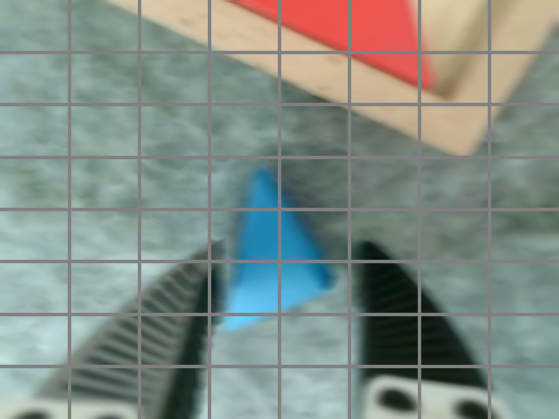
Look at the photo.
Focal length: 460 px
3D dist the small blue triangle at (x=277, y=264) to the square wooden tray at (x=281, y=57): 4.8 centimeters
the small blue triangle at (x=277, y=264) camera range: 11.2 centimeters
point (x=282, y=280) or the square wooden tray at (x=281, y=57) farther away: point (x=282, y=280)
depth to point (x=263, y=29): 9.1 centimeters
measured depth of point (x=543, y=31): 9.0 centimeters
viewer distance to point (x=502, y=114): 10.3 centimeters
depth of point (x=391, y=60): 9.1 centimeters
